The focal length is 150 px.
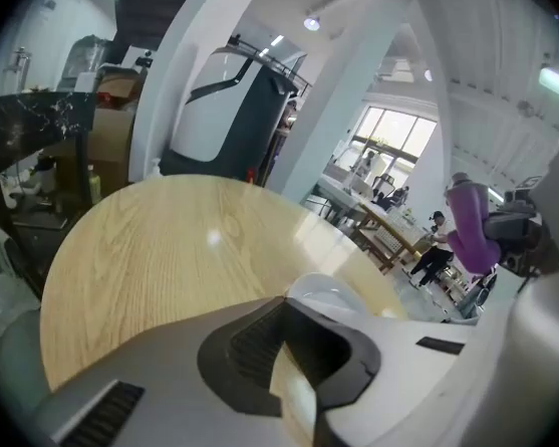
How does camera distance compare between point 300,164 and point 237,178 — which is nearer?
point 300,164

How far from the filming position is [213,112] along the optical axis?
31.10 inches

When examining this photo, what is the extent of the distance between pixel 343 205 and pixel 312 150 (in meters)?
0.35

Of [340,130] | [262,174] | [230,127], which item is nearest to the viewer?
[340,130]

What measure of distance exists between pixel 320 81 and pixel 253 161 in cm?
69.5

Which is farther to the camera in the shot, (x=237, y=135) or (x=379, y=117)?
(x=379, y=117)

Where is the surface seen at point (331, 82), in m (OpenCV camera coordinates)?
(0.271, -0.750, 0.605)

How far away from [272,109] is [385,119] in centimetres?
672.3

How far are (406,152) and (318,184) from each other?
5.89 metres

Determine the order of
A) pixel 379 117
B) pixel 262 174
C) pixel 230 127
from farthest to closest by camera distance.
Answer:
pixel 379 117, pixel 262 174, pixel 230 127

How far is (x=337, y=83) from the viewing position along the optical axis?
57.4 cm

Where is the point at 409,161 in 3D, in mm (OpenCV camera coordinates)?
(4624, -2218, 4124)

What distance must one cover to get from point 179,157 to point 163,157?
151 mm

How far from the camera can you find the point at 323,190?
0.92 m

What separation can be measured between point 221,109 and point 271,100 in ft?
1.13

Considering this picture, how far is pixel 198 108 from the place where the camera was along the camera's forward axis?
75.8 cm

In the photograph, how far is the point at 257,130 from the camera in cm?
96.2

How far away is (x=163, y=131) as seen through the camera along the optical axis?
2.399 ft

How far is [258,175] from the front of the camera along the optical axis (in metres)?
1.21

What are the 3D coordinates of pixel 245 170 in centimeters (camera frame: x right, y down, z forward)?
(-25.8, -39.9, 109.2)

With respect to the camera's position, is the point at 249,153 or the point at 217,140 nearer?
the point at 217,140

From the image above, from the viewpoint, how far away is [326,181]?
863mm

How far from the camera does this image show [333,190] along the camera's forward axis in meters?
0.83
